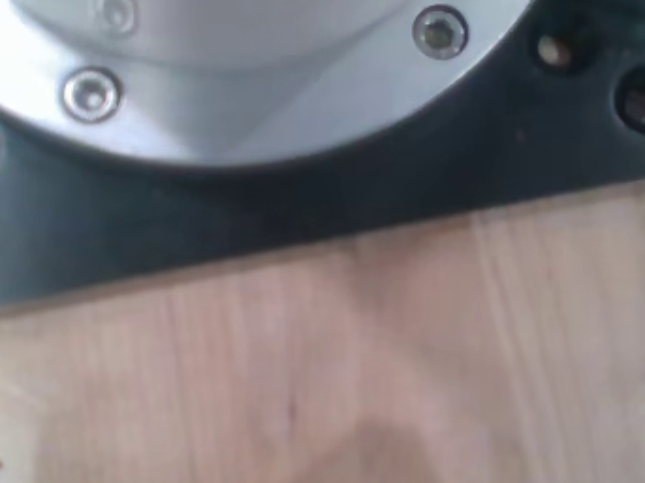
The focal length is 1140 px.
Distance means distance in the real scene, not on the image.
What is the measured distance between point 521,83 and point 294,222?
0.041 m

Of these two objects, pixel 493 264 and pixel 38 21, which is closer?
pixel 38 21

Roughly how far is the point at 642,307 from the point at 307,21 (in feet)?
0.303

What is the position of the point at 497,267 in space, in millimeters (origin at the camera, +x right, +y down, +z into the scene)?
(29, 4, 189)

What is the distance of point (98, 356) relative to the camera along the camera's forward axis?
18.5 cm

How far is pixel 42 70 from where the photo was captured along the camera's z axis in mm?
167

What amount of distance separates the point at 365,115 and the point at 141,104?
3.2 cm

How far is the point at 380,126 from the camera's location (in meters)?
0.168

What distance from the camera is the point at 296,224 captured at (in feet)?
0.563

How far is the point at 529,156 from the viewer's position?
0.186 m

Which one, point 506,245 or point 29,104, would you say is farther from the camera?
point 506,245

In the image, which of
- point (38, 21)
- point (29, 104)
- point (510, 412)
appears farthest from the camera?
point (510, 412)

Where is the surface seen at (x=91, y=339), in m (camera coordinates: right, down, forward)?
(-0.037, 0.016, 0.186)

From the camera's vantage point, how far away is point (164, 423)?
0.607 ft

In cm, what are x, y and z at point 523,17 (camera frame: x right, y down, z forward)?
(3.1, -3.4, 17.3)

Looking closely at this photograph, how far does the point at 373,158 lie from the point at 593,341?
1.97 inches

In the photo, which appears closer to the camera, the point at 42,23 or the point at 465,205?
the point at 42,23

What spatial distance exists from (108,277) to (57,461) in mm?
30

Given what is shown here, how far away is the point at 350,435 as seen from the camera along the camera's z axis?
18.6 cm

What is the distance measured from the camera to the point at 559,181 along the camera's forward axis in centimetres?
18.6

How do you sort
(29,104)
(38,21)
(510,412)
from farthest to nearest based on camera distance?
(510,412) > (29,104) > (38,21)

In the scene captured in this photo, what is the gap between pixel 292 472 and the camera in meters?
0.185
